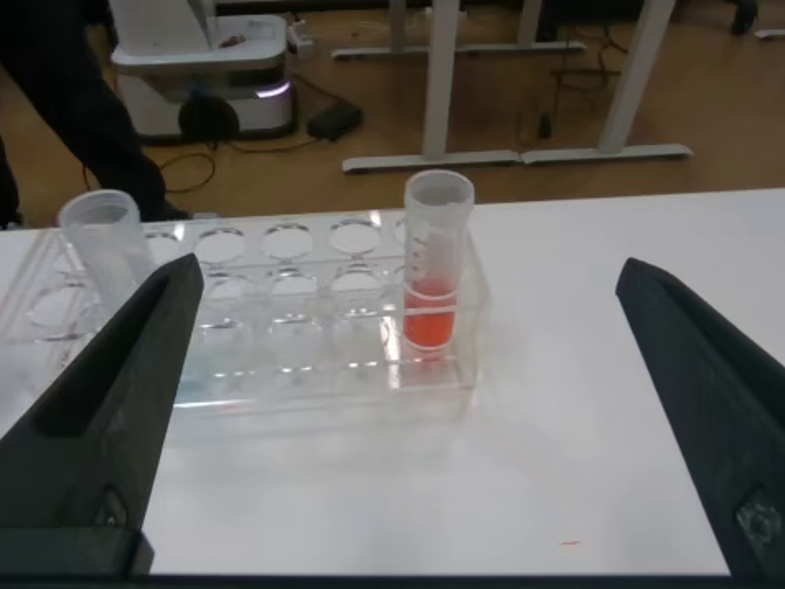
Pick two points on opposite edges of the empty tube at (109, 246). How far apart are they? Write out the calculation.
True span ~ 2.8 cm
Endpoints: (82, 262), (141, 228)
Span in pixels = sqrt((141 - 82)**2 + (262 - 228)**2) = 68 px
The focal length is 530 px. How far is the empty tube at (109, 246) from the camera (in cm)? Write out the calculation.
Depth = focal length * true span / span in pixels = 530 * 2.8 / 68 = 21.8 cm
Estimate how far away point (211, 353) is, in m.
0.319
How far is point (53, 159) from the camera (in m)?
1.824
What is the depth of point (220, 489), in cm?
26.2
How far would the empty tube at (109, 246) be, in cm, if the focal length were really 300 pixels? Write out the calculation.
Depth = focal length * true span / span in pixels = 300 * 2.8 / 68 = 12.4 cm
